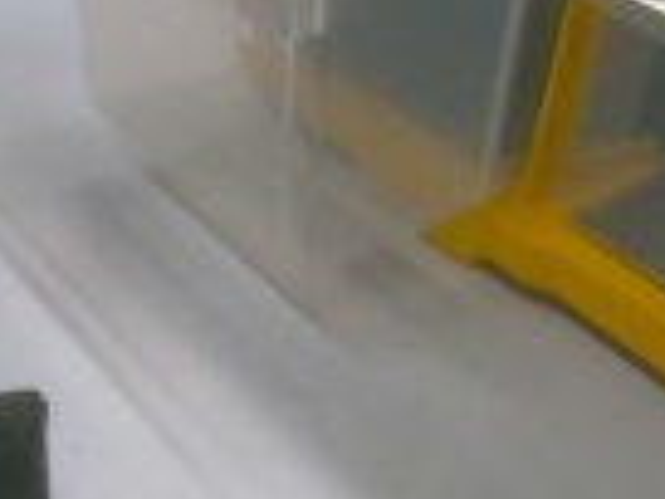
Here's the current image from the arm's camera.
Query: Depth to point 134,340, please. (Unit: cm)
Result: 28.5
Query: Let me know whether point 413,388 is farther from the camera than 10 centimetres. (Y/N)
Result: Y
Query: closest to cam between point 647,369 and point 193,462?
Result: point 193,462
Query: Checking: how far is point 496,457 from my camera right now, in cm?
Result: 26.0
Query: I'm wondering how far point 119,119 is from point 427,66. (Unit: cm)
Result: 11.7
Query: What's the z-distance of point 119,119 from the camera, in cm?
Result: 33.6
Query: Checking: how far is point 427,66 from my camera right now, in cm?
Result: 26.1
